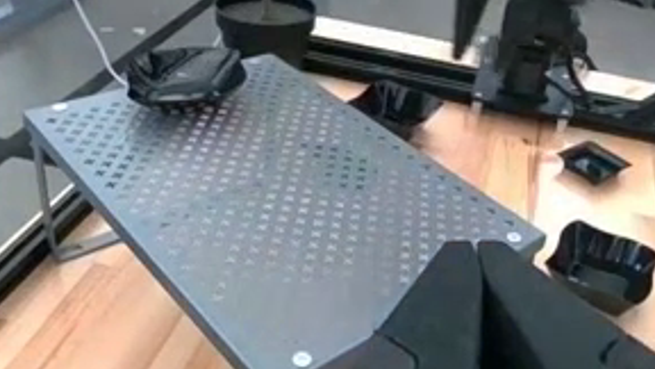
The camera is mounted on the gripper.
| Euclidean distance the surface at 253,46 to the surface at 3,269 (inches) | 14.9 |
| straight-line distance the surface at 123,208 to the surface at 499,265 (inches) | 16.5 |
| closer to viewer the surface at 201,5 vs the surface at 123,208 | surface at 123,208 |
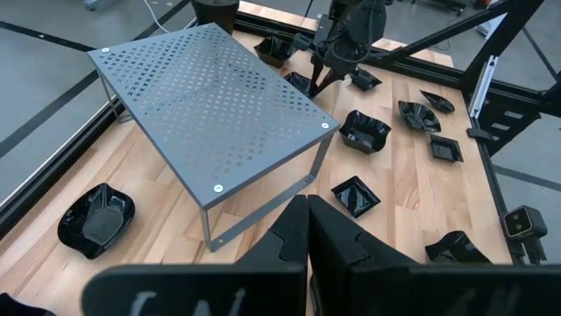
| Euclidean distance the surface at 406,12 to the surface at 425,28 (inches) | 13.7 |
| straight-line distance the surface at 508,186 to the surface at 310,176 (inches) | 76.6 |
| closer to viewer the surface at 310,176 vs the surface at 425,28 | surface at 310,176 |
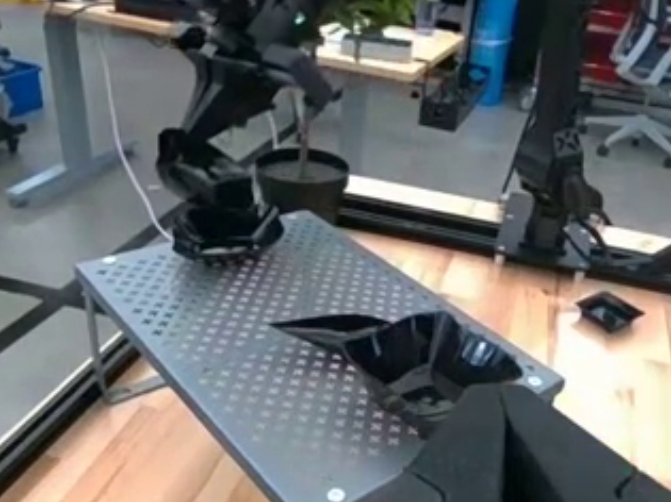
| Euclidean distance the surface at 73,411 to the surface at 139,90 (inches) | 144.7 |
| straight-line distance the surface at 652,86 to the surface at 30,201 (inches) | 128.6 |
| closer to viewer the surface at 139,90 vs the surface at 73,411 | surface at 73,411 |
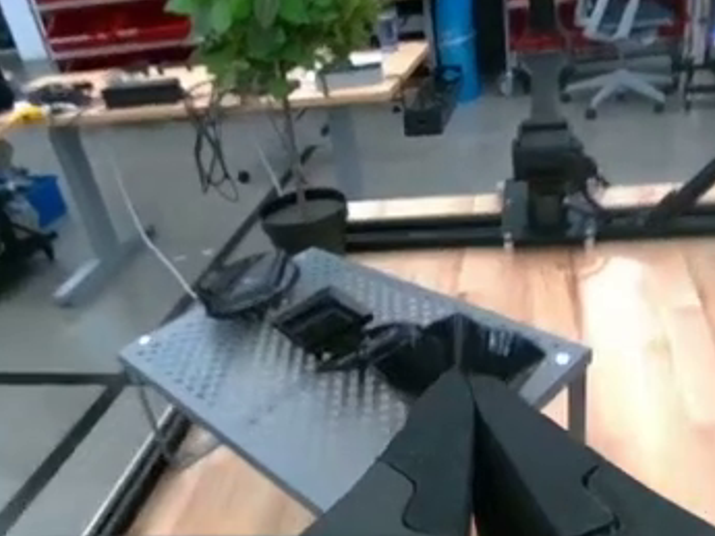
| Euclidean distance the surface at 282,69 to the surface at 222,232 (inches) | 102.1 |
| straight-line distance the surface at 602,69 to the surface at 473,1 (inches) | 36.6 |
| closer to viewer the surface at 473,1 vs the surface at 531,477 | surface at 531,477 |
